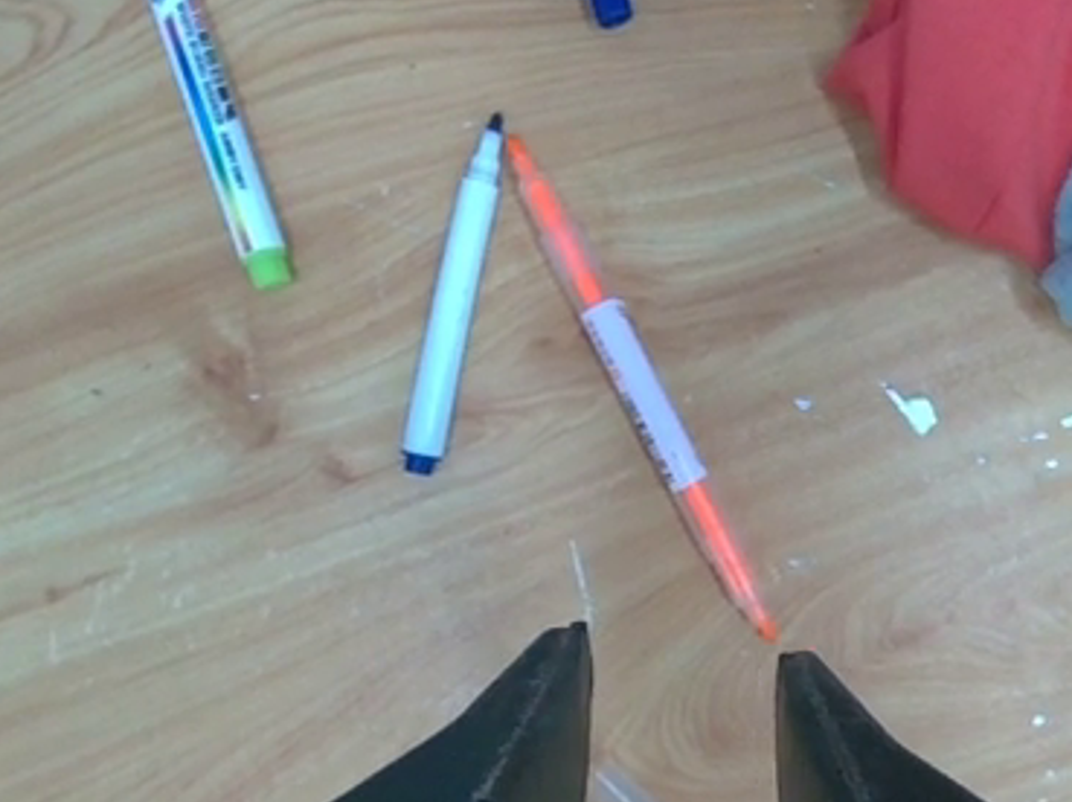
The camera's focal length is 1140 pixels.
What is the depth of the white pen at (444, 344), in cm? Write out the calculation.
Real size ~ 8.6 cm
Endpoints: (418, 474), (491, 118)
Apparent size = sqrt((491 - 418)**2 + (474 - 118)**2) = 363 px
Distance = focal length * real size / apparent size = 1140 * 8.6 / 363 = 27.0 cm
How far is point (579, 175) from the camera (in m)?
0.28
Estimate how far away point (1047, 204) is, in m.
0.27
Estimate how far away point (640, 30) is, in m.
0.27
